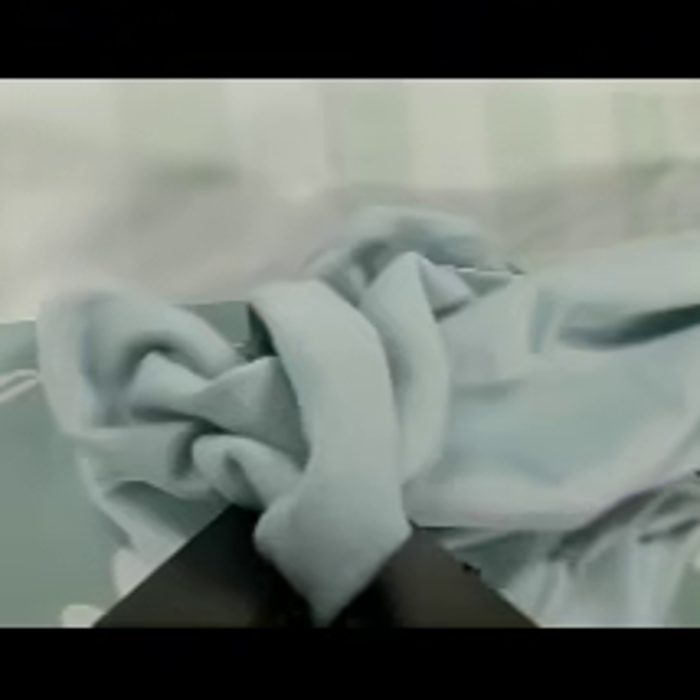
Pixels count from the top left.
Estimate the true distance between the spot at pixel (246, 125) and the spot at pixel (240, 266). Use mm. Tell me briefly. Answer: Between the spot at pixel (246, 125) and the spot at pixel (240, 266), the distance is 51 mm.
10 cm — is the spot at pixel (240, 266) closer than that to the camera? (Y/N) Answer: N
